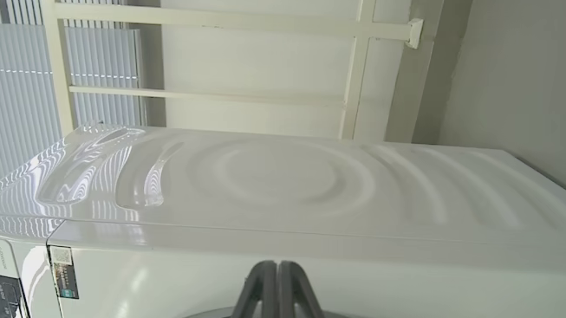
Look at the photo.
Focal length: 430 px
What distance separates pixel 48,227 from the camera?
15.7 inches

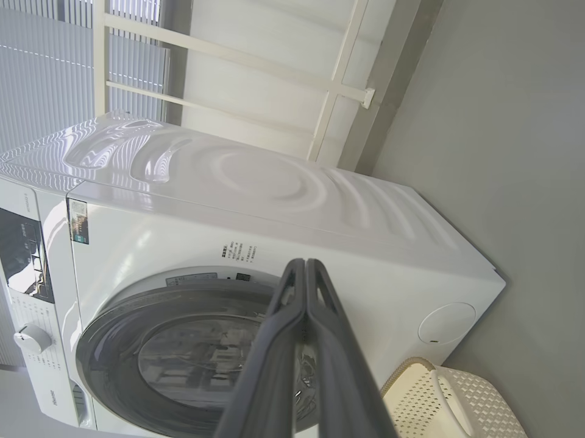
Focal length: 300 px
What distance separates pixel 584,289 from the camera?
14.3 inches

